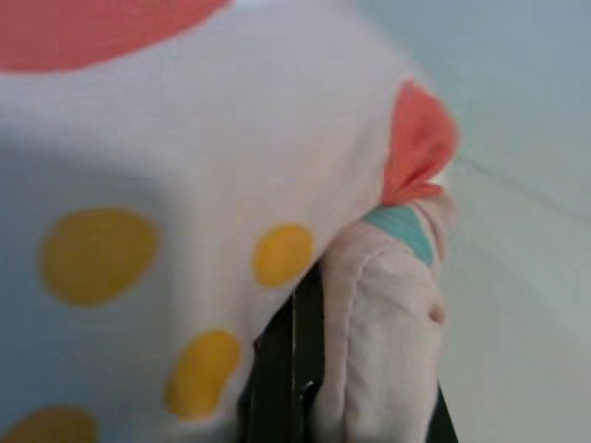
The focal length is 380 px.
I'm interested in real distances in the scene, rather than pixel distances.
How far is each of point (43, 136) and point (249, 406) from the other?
0.383 ft

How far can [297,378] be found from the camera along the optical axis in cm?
6.0

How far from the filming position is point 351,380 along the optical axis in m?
0.064

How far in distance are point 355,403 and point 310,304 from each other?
0.020 m

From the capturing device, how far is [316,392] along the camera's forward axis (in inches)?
2.34

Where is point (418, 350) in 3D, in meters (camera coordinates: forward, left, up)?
(0.066, -0.021, -0.023)

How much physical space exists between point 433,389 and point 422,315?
13 millimetres

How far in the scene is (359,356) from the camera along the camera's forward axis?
6.5cm

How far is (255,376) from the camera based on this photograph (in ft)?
0.202

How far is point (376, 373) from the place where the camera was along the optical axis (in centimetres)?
6.3

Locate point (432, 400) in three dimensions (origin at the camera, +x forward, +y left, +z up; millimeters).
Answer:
(63, -23, -30)

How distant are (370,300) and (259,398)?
26mm

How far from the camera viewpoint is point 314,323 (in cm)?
7.1

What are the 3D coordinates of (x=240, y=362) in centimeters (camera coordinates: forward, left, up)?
(6.2, 0.9, -2.3)

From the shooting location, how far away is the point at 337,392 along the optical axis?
0.210ft

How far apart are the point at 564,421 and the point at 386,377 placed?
0.400 meters

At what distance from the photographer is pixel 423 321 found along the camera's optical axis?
7.0 centimetres
